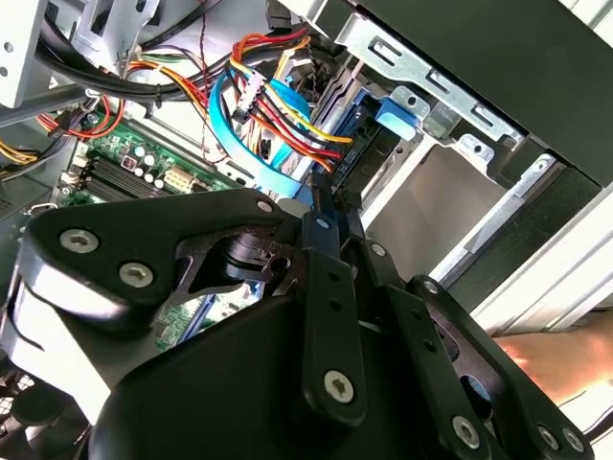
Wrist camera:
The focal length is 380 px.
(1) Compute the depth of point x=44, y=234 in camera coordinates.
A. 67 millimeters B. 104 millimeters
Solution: A. 67 millimeters
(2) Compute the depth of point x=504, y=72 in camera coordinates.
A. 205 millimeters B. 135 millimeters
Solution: B. 135 millimeters
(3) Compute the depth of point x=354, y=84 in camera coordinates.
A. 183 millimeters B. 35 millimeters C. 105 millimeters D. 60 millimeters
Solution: A. 183 millimeters
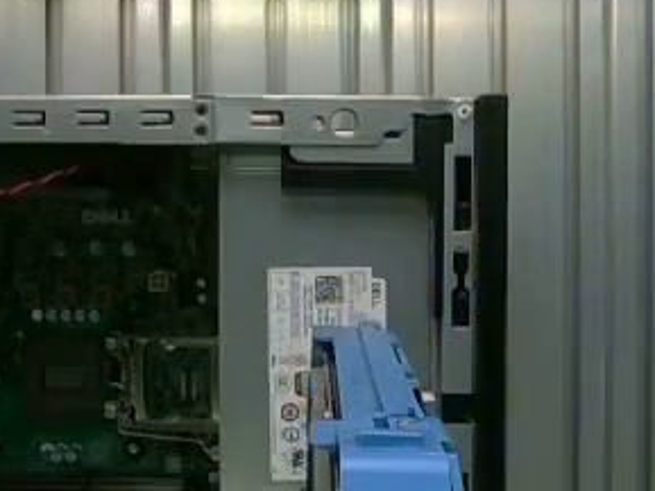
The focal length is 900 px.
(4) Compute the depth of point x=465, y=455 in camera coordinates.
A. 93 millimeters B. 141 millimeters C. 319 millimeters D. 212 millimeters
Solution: C. 319 millimeters
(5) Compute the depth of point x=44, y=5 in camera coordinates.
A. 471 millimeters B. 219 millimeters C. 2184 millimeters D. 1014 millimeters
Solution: A. 471 millimeters
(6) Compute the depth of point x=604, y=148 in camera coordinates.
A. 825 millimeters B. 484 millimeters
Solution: B. 484 millimeters
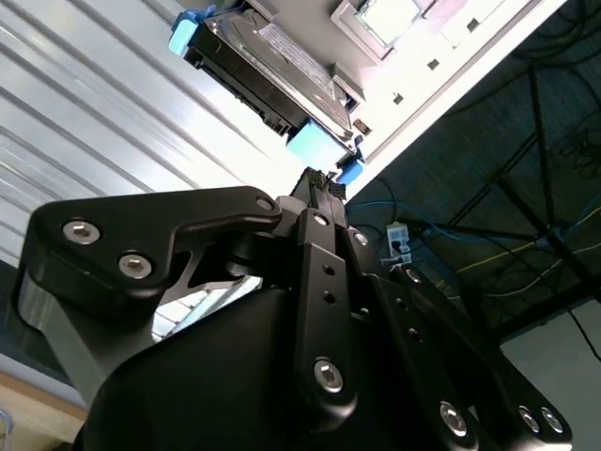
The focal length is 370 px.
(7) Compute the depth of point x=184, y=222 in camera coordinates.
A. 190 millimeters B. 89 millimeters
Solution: B. 89 millimeters
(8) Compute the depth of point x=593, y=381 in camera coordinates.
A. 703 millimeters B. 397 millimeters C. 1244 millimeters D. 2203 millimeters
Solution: C. 1244 millimeters
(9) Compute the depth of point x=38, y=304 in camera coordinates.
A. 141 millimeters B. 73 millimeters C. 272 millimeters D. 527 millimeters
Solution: B. 73 millimeters
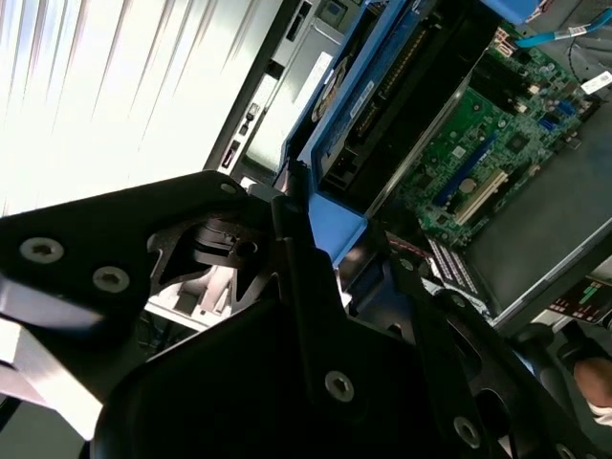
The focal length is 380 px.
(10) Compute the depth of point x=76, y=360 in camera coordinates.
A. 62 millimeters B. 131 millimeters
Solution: A. 62 millimeters
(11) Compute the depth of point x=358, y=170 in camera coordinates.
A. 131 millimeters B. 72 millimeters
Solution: A. 131 millimeters
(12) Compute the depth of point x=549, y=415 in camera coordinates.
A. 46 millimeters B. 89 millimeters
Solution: B. 89 millimeters
